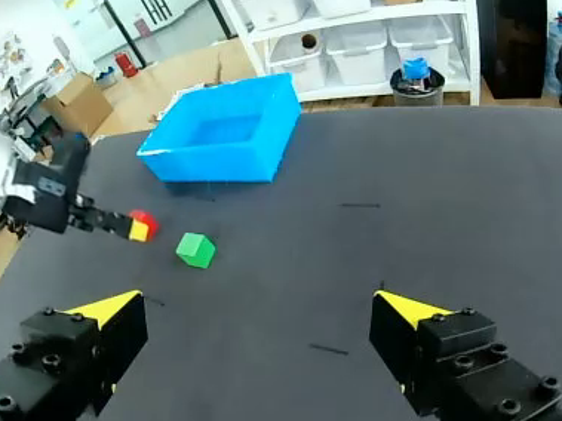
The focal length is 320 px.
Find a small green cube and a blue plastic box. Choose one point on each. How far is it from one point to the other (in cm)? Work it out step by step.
Small green cube: at (194, 248), depth ≈ 34.8 cm
Blue plastic box: at (224, 134), depth ≈ 54.0 cm
Gap in the image plane ≈ 16.3 cm
Depth gap = 54.0 - 34.8 = 19.2 cm
Distance = √(gap in the image plane² + depth gap²) = √(16.3² + 19.2²) = 25.2 cm
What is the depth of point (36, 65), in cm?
335.9
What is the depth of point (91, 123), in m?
3.117
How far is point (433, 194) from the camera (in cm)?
30.8
